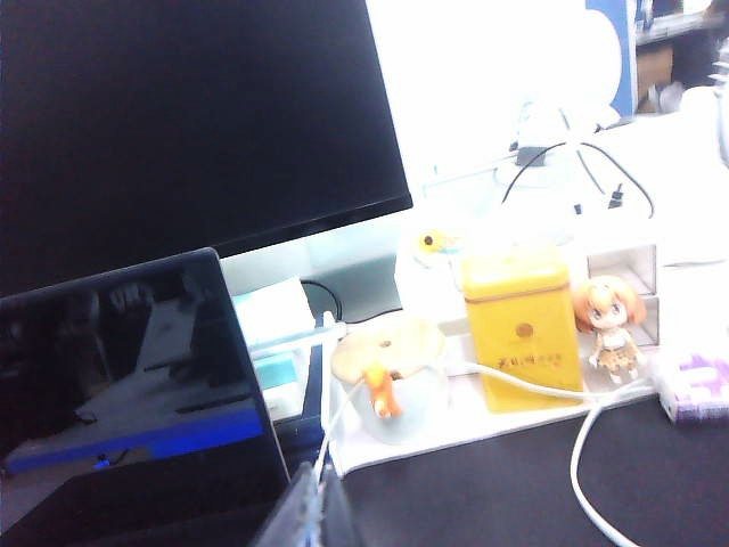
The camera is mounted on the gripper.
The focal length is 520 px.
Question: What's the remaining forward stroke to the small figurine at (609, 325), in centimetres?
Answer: The small figurine at (609, 325): 29.5 centimetres.

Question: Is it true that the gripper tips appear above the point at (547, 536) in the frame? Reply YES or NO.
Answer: YES.

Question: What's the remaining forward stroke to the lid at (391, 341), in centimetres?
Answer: The lid at (391, 341): 30.4 centimetres.

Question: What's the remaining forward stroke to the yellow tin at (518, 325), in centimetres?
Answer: The yellow tin at (518, 325): 28.3 centimetres.

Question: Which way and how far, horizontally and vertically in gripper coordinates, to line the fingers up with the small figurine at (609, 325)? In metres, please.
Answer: Move the gripper 0.206 metres to the right and 0.188 metres down.

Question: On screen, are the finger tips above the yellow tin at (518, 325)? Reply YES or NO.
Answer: NO.

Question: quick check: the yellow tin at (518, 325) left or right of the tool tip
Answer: Easy: right.

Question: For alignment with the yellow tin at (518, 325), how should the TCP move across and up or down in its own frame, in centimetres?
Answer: To center the yellow tin at (518, 325) on the tool axis, the gripper moves 12.5 centimetres to the right and 18.0 centimetres down.

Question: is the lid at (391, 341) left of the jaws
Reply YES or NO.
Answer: NO.

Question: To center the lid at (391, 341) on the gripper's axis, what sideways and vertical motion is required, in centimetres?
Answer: Aligning the claw with the lid at (391, 341) in the tool frame takes 2.1 centimetres to the right and 21.6 centimetres down.

